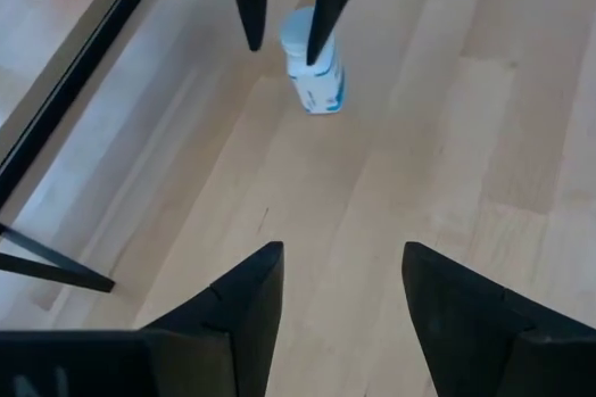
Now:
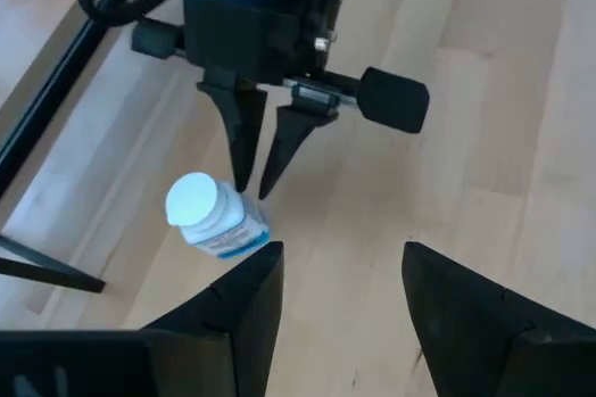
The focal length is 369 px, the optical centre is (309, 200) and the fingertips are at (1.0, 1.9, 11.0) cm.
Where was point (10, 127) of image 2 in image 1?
[23, 124]
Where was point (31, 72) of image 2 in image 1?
[49, 67]
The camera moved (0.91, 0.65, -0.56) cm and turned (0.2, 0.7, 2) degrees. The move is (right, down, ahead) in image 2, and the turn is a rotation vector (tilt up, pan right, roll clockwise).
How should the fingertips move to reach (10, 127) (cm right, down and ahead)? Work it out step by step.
In image 1: (23, 124)
Lens distortion: small
Corrected for the turn = (23, 124) rotated by (-0.2, -0.7, -2) degrees = (13, 135)
Disparity in y = 135 - 127 = 8 px, too small to triangulate
Depth ≈ 24.3 cm
Right of the camera ≈ -20.0 cm
Down from the camera ≈ -4.8 cm
From the fingertips = (right, down, depth) - fingertips = (-20.0, -4.8, 24.3) - (1.0, 1.9, 11.0) = (-21.0, -6.7, 13.3) cm
Between the fingers? no
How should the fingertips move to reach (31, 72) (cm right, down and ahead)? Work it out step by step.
In image 1: (49, 67)
Lens distortion: small
Corrected for the turn = (49, 67) rotated by (-0.2, -0.7, -2) degrees = (38, 77)
Disparity in x = 38 - 31 = 7 px, too small to triangulate
Depth ≈ 24.7 cm
Right of the camera ≈ -18.9 cm
Down from the camera ≈ -8.7 cm
From the fingertips = (right, down, depth) - fingertips = (-18.9, -8.7, 24.7) - (1.0, 1.9, 11.0) = (-19.9, -10.6, 13.7) cm
Between the fingers? no
